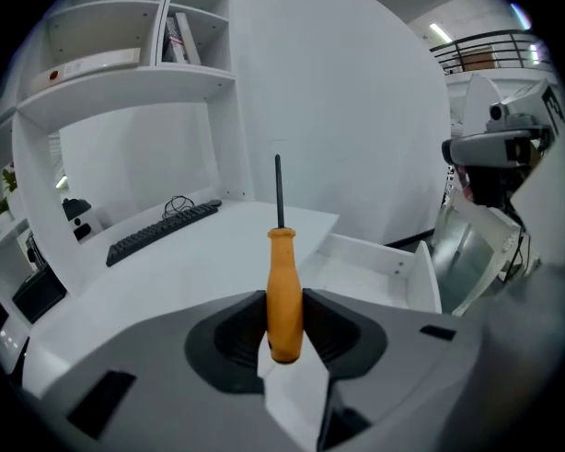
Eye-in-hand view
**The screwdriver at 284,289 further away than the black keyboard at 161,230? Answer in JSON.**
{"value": false}

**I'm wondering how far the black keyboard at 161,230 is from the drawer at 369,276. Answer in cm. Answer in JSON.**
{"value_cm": 63.3}

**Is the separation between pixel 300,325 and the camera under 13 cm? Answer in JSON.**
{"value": true}

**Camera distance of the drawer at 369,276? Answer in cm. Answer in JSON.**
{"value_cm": 32.0}

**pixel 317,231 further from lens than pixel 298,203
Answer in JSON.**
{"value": false}

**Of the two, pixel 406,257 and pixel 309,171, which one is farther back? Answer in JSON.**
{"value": "pixel 309,171"}

